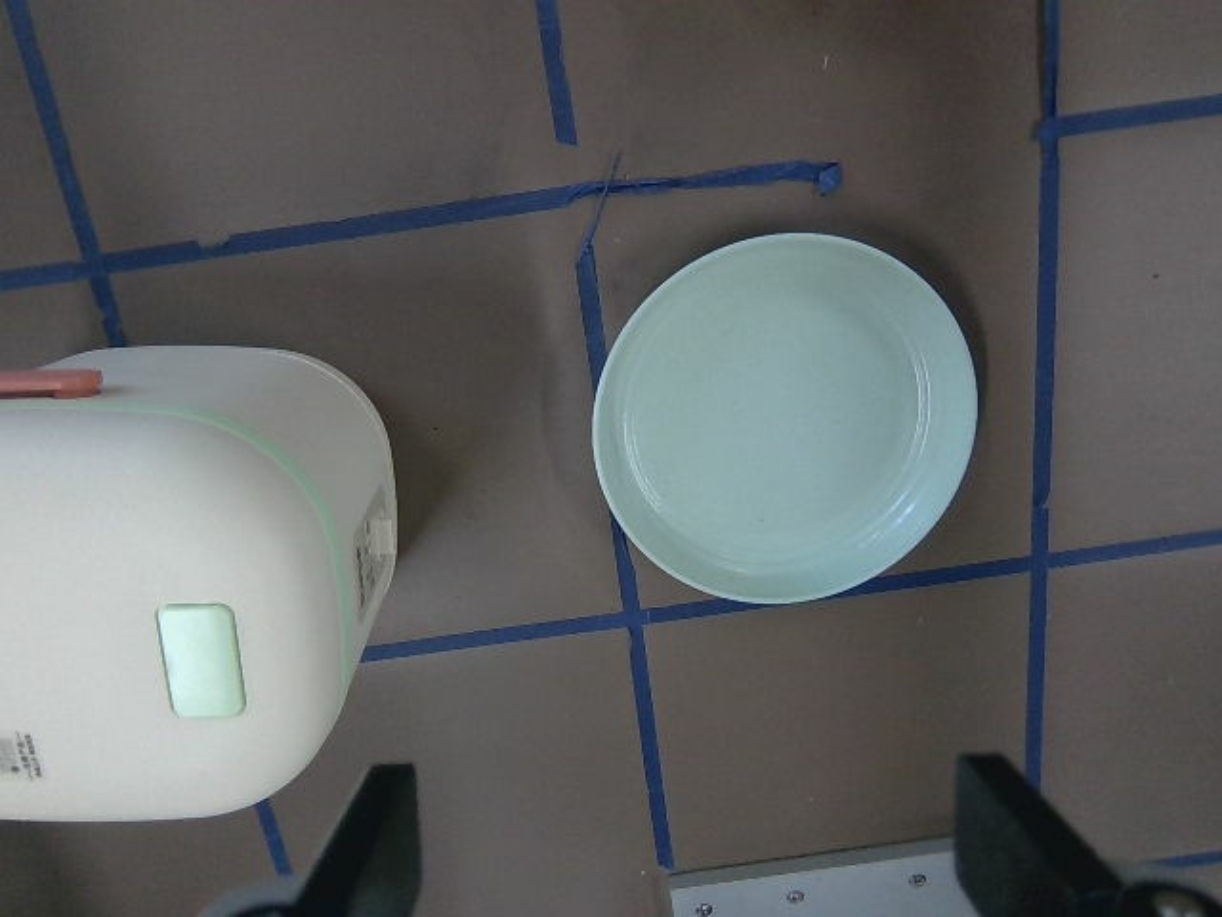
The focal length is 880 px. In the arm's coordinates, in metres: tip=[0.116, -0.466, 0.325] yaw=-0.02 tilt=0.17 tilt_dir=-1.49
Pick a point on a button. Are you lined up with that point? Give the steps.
Button: at (201, 658)
Spot straight below the gripper: (628, 416)
Offset right in the image ≈ -0.155 m
Offset up in the image ≈ -0.046 m
Image right, in the arm's axes = (cos(yaw), sin(yaw)) = (cos(-0.02), sin(-0.02)) = (1.000, -0.020)
Image up, in the arm's axes = (-sin(yaw), cos(yaw)) = (0.020, 1.000)
Move = offset right · image right + offset up · image up = -0.155 · (1.000, -0.020) + (-0.046) · (0.020, 1.000) = (-0.156, -0.043) m
Goal = tip + move = (0.116, -0.466) + (-0.156, -0.043) = (-0.040, -0.509) m
Distance to move = √((-0.156)² + (-0.043)²) = 0.162 m
Lined up (within 0.02 m)? 0.162 ≥ 0.02, so no
